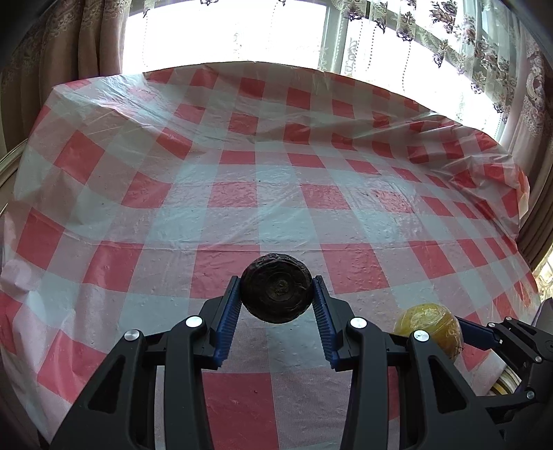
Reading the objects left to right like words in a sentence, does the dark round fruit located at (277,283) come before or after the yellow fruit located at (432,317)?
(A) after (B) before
B
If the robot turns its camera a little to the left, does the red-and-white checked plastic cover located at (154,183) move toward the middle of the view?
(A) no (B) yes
B
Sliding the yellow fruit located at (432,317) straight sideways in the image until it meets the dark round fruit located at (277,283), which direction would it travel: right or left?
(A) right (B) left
B
